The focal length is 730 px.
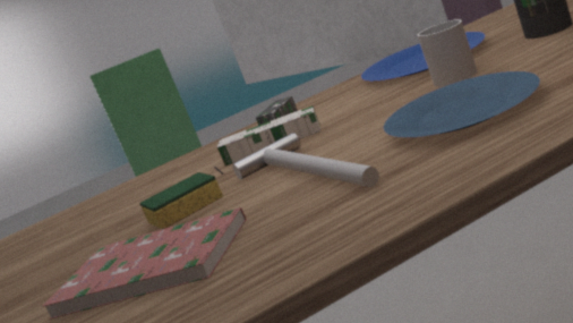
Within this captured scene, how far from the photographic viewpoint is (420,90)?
1.226m

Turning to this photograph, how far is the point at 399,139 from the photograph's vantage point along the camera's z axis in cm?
101.7

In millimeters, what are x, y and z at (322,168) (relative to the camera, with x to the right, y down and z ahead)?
(47, 9, 965)

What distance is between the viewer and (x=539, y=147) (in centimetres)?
79.8

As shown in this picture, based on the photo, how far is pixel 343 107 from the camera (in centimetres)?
131.8

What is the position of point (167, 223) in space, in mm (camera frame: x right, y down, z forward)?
(-166, 86, 1044)

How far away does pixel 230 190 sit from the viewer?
3.599ft

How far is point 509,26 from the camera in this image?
56.25 inches

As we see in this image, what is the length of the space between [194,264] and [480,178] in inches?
12.91

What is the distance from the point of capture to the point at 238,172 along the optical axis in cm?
112.7

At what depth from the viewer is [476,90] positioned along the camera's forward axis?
3.522 ft

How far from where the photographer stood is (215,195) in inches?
42.30

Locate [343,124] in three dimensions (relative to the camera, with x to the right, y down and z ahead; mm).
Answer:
(95, -62, 1208)

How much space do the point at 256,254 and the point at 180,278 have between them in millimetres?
87
